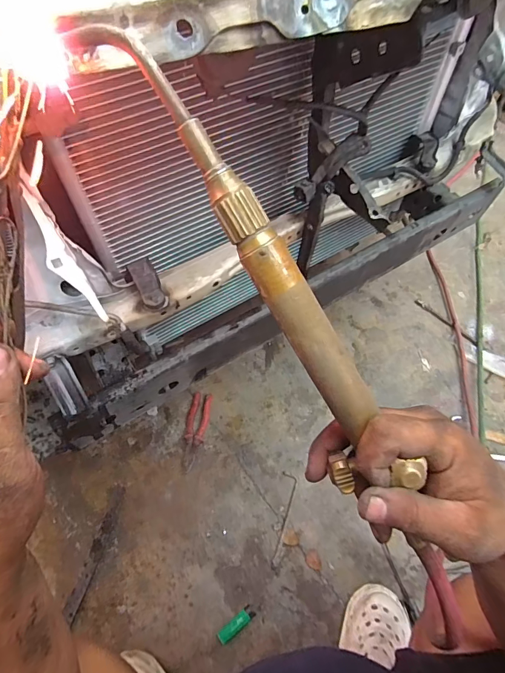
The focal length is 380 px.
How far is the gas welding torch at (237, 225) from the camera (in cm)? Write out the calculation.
Edge pixels: (94, 23), (394, 486)
True size across the view ≈ 32.4 cm
Size in the image = √((394 - 94)² + (486 - 23)²) = 552 px
Distance = focal length · true size / size in the image = 380 · 32.4 / 552 = 22.3 cm
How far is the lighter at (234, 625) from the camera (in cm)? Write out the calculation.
Edge pixels: (219, 641), (253, 610)
True size across the view ≈ 9.2 cm
Size in the image = √((253 - 219)² + (641 - 610)²) = 46 px
Distance = focal length · true size / size in the image = 380 · 9.2 / 46 = 76.0 cm
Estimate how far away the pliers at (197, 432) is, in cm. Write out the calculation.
Edge pixels: (200, 392), (186, 472)
True size across the view ≈ 20.1 cm
Size in the image = √((200 - 186)² + (472 - 392)²) = 81 px
Distance = focal length · true size / size in the image = 380 · 20.1 / 81 = 94.3 cm
